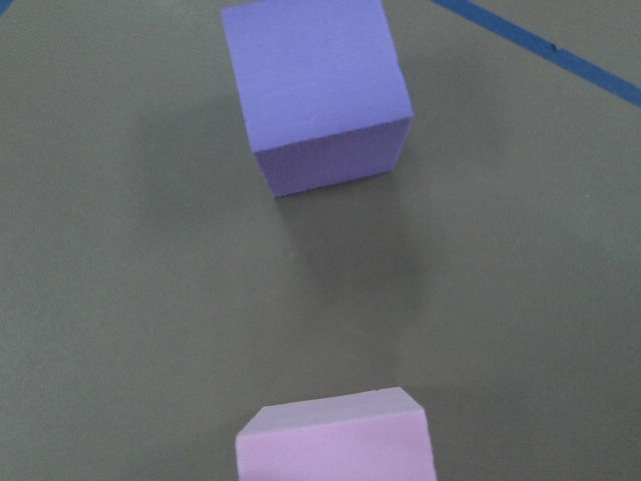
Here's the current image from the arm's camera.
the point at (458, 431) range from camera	20.7 centimeters.
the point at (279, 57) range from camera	17.3 centimeters.
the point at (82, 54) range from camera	24.4 centimeters.
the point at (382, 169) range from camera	22.0 centimeters.
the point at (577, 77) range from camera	23.5 centimeters.
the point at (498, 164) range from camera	22.8 centimeters.
